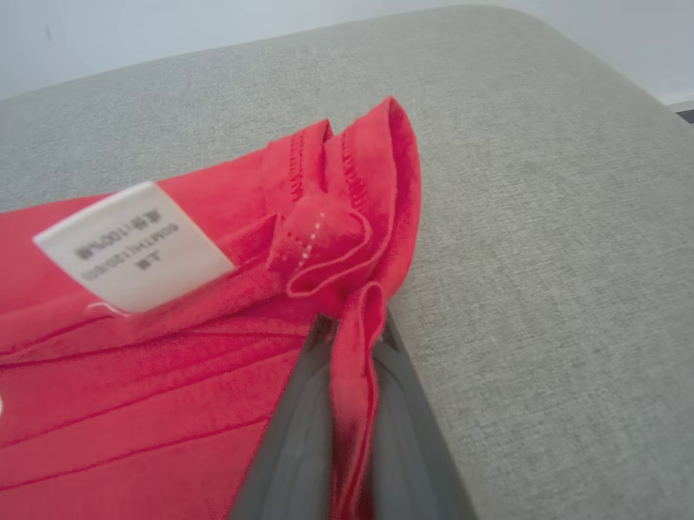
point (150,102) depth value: 236mm
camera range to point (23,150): 216mm
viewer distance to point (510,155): 173mm
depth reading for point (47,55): 412mm
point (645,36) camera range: 513mm
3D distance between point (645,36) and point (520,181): 589mm
